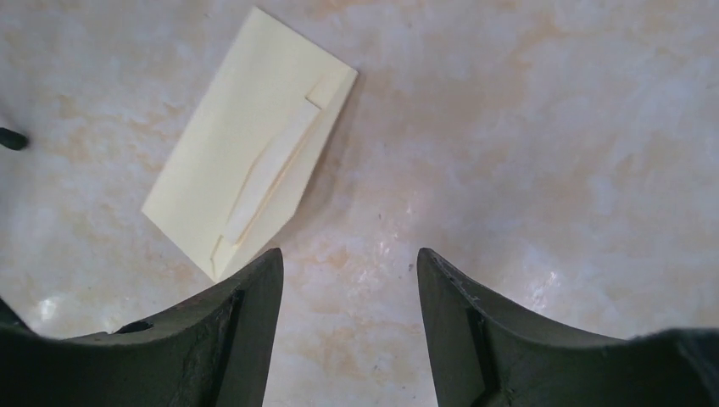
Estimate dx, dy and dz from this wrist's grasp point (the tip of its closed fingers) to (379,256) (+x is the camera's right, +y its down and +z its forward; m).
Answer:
(0.019, 0.018, 0.132)

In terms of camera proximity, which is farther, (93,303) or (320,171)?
(93,303)

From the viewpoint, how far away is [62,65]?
0.40m

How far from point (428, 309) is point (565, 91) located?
0.632ft

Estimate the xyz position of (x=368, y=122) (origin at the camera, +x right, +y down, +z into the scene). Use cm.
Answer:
(0.7, -6.4, 28.3)

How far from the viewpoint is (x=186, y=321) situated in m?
0.08

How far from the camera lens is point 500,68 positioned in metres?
0.25

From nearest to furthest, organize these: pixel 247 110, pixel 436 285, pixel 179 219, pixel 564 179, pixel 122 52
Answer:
pixel 436 285
pixel 564 179
pixel 247 110
pixel 179 219
pixel 122 52

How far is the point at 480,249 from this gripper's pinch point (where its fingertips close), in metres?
0.14

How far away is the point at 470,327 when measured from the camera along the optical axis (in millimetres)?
82

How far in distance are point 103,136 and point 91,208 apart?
0.08 meters

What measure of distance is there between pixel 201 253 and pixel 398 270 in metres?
0.18

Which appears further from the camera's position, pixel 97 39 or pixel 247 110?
pixel 97 39

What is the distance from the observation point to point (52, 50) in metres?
0.40

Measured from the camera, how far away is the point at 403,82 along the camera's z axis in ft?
0.90

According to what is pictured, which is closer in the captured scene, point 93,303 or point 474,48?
point 474,48

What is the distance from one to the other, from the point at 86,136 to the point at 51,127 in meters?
0.06

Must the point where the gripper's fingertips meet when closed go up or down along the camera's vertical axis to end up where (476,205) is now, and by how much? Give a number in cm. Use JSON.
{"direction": "up", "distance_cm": 2.1}

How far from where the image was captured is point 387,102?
279mm

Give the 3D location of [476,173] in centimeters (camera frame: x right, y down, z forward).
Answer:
(8.2, -2.3, 25.7)

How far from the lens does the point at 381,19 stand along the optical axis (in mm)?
280

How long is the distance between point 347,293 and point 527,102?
19.1cm

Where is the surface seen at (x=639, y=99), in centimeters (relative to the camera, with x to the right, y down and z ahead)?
(17.5, -6.6, 22.6)

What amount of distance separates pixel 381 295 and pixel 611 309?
15.2cm

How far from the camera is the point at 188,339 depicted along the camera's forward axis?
0.07m

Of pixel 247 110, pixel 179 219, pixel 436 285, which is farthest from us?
pixel 179 219

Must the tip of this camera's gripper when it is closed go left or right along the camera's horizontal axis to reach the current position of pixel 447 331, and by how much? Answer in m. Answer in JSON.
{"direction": "right", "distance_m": 0.028}
